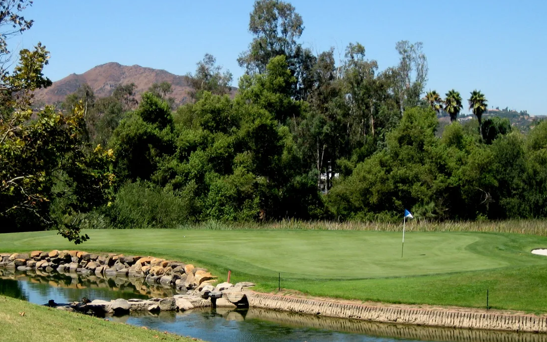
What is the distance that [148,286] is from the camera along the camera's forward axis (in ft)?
68.9

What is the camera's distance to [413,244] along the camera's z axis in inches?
901

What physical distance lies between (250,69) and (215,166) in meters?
16.2

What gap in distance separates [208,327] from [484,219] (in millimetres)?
37587

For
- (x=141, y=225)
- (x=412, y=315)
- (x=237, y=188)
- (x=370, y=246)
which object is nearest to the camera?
(x=412, y=315)

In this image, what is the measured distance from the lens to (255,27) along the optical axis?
57529 millimetres

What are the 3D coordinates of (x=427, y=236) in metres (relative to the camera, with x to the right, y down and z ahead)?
(5.74, 2.42, 24.95)

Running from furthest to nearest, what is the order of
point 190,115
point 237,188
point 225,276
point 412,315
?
point 190,115 → point 237,188 → point 225,276 → point 412,315

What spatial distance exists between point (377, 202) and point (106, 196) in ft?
112

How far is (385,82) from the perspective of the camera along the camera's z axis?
5681 centimetres

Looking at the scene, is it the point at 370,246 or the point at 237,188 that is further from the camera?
the point at 237,188

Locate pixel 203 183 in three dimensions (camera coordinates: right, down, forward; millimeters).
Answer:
(-4646, 839, 44235)

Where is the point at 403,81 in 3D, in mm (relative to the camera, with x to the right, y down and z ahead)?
(11948, -8238, 61787)

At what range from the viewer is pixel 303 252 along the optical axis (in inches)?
862

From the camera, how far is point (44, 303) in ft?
56.5

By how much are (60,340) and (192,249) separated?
48.3 ft

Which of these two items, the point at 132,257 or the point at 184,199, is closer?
the point at 132,257

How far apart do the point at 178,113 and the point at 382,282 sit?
41.1 m

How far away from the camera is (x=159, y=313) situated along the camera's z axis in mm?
16410

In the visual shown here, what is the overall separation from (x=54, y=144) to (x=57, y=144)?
99 millimetres

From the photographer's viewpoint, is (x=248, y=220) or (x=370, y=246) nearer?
(x=370, y=246)

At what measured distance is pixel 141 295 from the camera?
19353 millimetres

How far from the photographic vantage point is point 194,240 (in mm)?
25659
